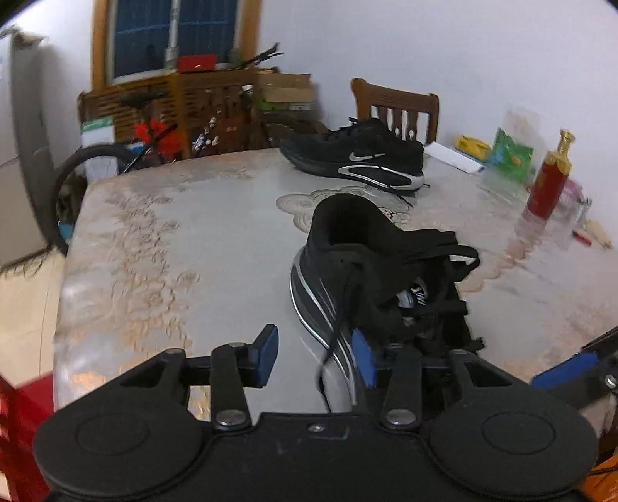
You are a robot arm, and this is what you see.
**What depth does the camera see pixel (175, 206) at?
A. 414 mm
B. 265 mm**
A

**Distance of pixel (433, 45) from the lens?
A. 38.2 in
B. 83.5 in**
A

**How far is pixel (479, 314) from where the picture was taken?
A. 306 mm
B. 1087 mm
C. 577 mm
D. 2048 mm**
A

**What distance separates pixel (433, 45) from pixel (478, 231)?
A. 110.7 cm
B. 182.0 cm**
A

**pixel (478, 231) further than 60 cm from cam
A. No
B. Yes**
A

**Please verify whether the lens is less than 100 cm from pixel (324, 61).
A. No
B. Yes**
A

